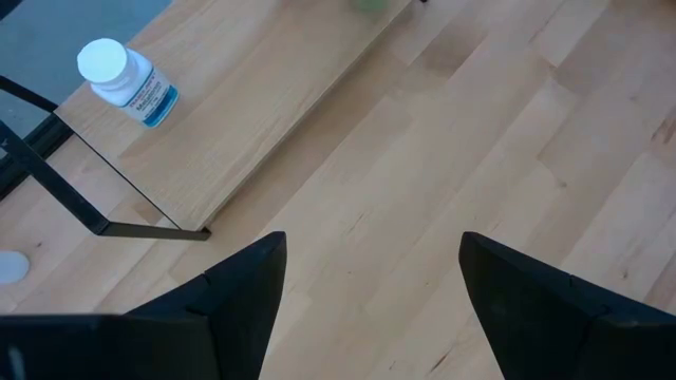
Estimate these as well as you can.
Measured from the gripper fingertips, where does the white bottle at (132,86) sit? Use inches and the camera axes x right, y down, z forward, and give x, y, z.

(-7.4, -4.4, 7.1)

